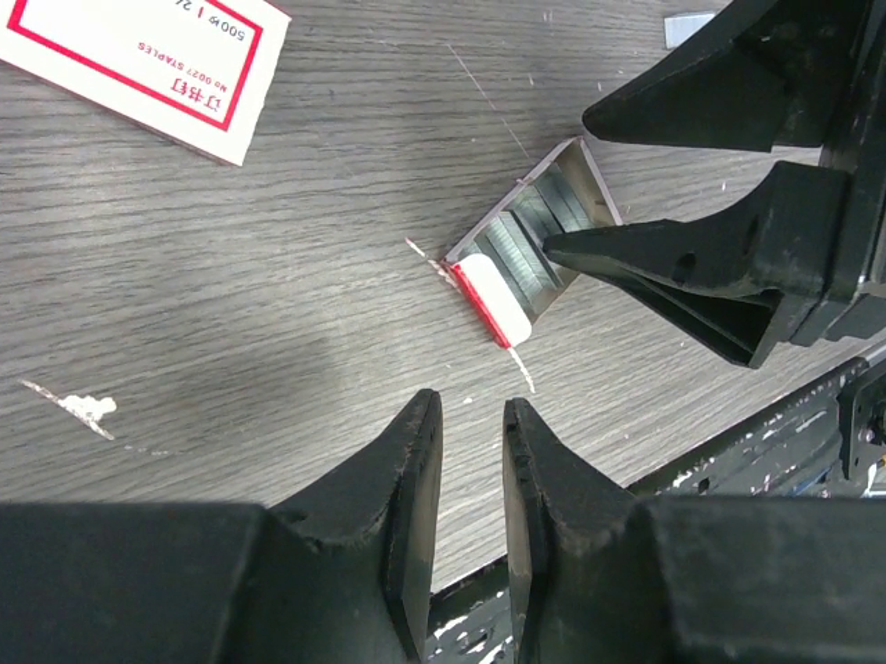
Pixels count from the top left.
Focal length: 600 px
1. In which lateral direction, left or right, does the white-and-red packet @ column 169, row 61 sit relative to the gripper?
It's left for the white-and-red packet @ column 169, row 61.
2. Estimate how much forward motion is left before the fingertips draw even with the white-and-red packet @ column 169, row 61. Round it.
5 cm along the approach axis.
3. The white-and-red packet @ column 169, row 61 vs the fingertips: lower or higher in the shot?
The white-and-red packet @ column 169, row 61 is higher in the shot.
